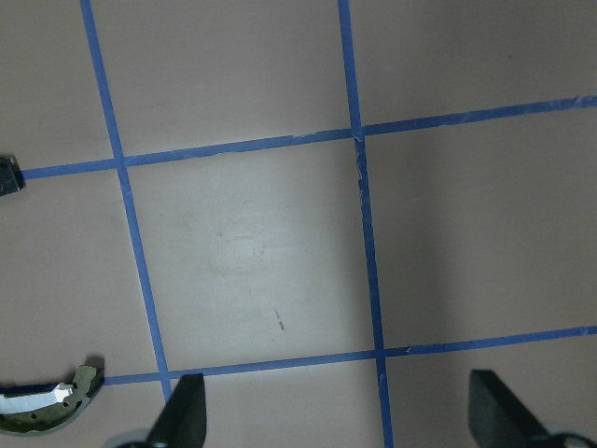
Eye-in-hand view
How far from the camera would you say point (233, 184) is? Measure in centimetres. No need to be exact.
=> Roughly 44 cm
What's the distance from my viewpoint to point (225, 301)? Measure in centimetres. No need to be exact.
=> Roughly 46 cm
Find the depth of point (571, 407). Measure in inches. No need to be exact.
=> Roughly 19 in
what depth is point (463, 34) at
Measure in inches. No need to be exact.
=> Roughly 16 in
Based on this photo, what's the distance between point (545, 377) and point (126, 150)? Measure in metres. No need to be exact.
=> Roughly 0.50 m
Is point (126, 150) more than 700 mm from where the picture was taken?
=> No
